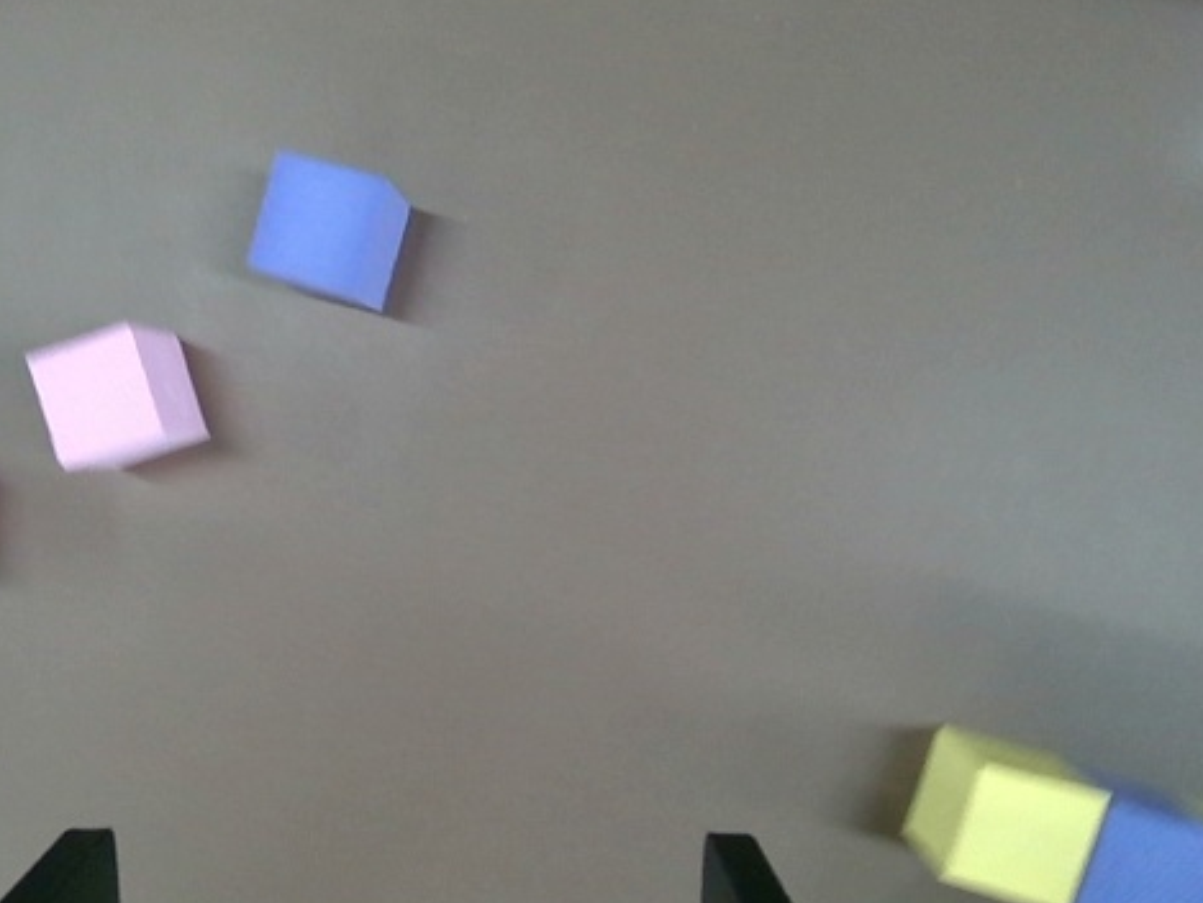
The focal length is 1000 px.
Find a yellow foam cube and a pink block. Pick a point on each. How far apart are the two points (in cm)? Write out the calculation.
Yellow foam cube: at (1004, 822), depth ~ 48.2 cm
Pink block: at (114, 386), depth ~ 51.5 cm
Gap across the image ~ 49.6 cm
Depth gap = 51.5 - 48.2 = 3.3 cm
Straight-line distance = sqrt(gap across the image**2 + depth gap**2) = sqrt(49.6**2 + 3.3**2) = 49.7 cm
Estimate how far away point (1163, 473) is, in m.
0.518
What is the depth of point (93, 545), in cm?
59.0
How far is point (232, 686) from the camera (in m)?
0.587
